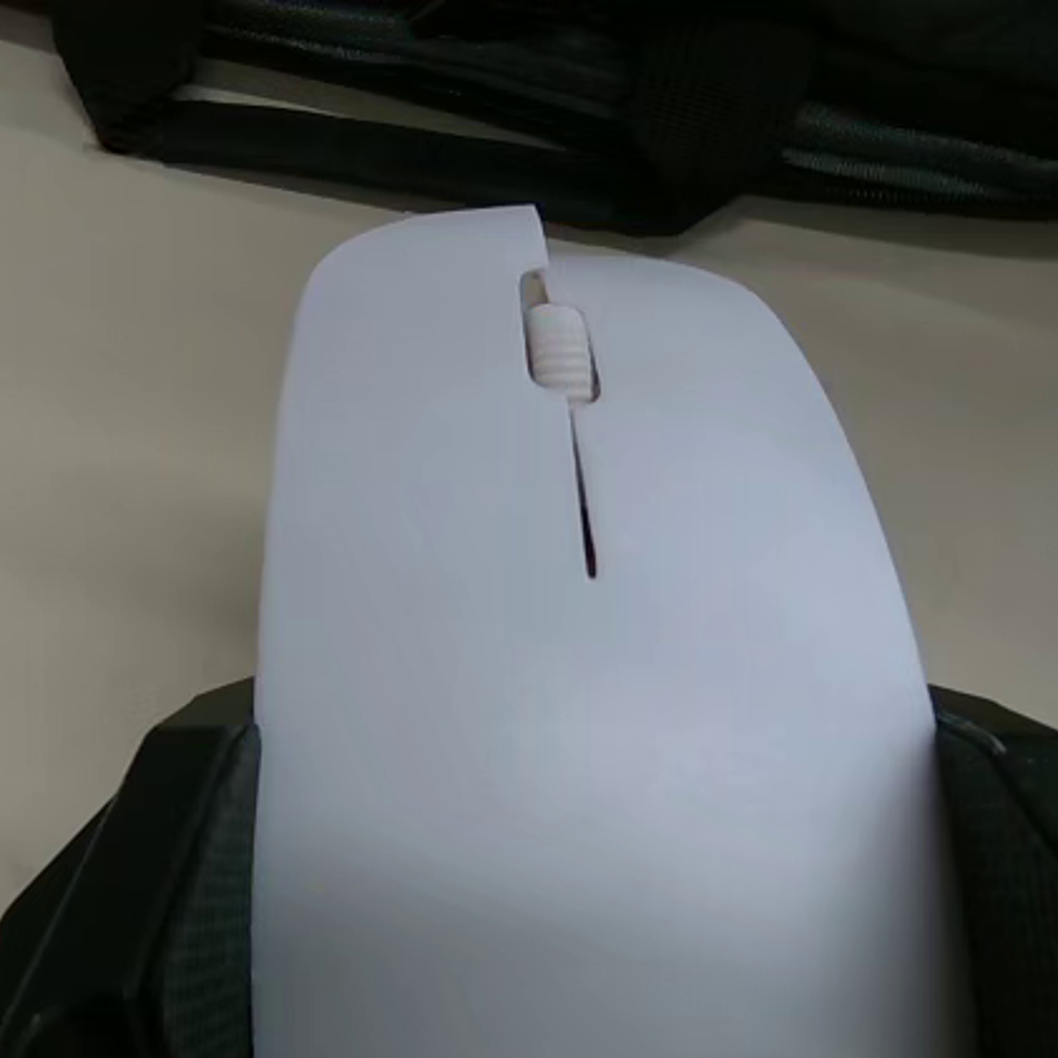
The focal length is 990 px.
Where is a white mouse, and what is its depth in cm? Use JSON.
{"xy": [604, 936], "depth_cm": 7.1}
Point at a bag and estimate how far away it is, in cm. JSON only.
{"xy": [946, 106], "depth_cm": 21.0}
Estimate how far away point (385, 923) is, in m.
0.07
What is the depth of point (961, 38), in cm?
19.9
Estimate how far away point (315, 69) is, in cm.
23.2
